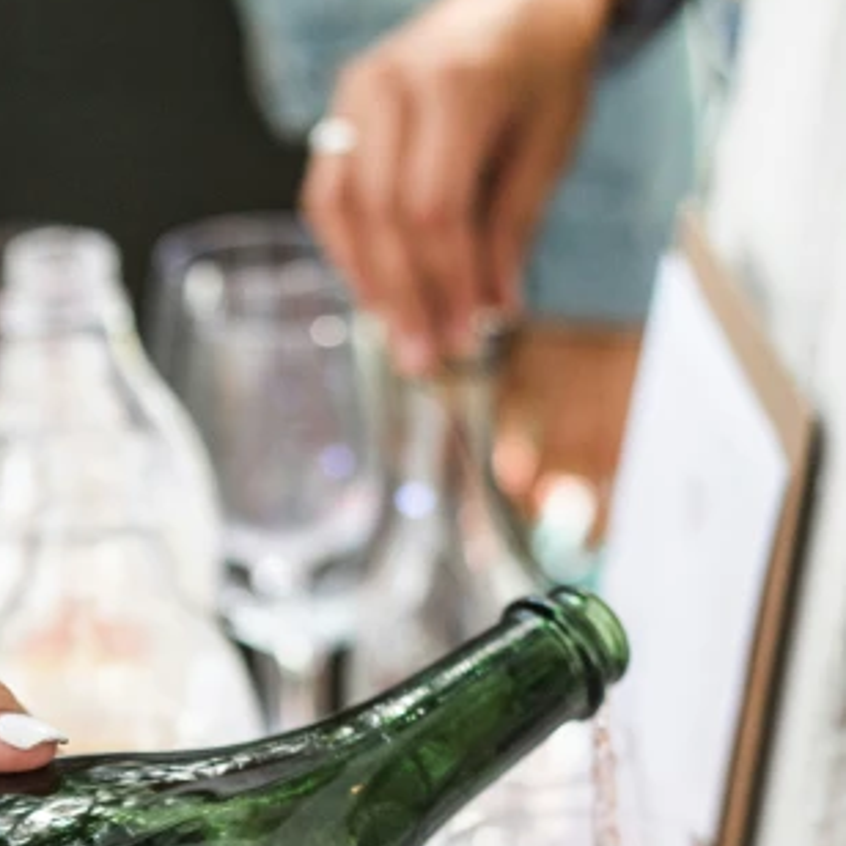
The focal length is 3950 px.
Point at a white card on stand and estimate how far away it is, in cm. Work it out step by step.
Position in the image: (690, 547)
Edges: (690, 262), (690, 833)
Size in the image = 833 − 262 = 571 px
Actual size ≈ 18.3 cm
Distance from the camera = focal length × actual size / size in the image = 3950 × 18.3 / 571 = 126.6 cm
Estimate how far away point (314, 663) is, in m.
1.508
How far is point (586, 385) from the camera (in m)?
1.644
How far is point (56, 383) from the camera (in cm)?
145.4
